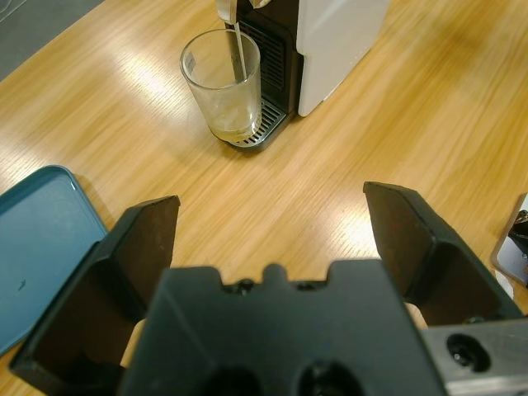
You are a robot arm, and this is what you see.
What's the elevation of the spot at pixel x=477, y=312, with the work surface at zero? 20.8 centimetres
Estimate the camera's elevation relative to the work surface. 27.9 centimetres
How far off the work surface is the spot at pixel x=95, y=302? 20.4 centimetres
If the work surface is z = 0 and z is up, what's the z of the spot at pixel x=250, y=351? 23.1 centimetres
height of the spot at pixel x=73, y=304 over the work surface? 21.2 centimetres
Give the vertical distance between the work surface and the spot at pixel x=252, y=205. 0.0 centimetres
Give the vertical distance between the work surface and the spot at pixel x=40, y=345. 22.0 centimetres
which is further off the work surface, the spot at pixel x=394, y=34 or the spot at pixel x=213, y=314 the spot at pixel x=213, y=314
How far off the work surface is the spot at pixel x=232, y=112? 7.2 centimetres
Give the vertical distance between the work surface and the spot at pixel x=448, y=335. 22.4 centimetres
